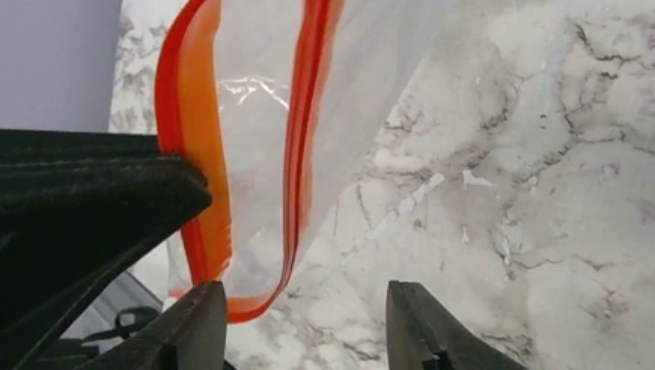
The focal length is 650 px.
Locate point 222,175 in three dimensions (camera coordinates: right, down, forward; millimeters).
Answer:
(-23, -2, 142)

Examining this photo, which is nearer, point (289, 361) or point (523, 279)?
point (523, 279)

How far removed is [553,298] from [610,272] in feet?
0.09

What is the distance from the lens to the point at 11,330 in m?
0.14

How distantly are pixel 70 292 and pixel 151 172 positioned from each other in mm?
33

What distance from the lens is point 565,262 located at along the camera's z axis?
0.840 feet

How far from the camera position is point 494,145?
0.942ft

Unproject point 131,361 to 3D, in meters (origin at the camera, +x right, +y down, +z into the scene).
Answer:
(-0.029, 0.026, 0.095)

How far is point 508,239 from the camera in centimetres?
27.9

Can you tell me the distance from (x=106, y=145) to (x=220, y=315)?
41 millimetres

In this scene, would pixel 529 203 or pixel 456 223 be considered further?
pixel 456 223

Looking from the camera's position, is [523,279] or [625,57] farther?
[523,279]

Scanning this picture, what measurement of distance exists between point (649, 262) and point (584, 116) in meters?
0.06

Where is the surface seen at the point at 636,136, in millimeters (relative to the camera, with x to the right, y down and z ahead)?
(112, -18, 236)

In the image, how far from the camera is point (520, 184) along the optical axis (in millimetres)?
275

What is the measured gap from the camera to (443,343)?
3.94 inches

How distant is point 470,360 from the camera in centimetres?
9.3

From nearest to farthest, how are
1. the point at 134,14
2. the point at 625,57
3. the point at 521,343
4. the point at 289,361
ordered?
the point at 625,57, the point at 521,343, the point at 289,361, the point at 134,14

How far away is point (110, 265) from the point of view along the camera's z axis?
0.444ft

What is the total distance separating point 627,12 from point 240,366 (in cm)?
33.2

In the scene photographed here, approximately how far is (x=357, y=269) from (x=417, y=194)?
6.1 cm

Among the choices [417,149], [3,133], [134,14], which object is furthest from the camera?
[134,14]

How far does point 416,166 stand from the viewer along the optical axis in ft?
1.07
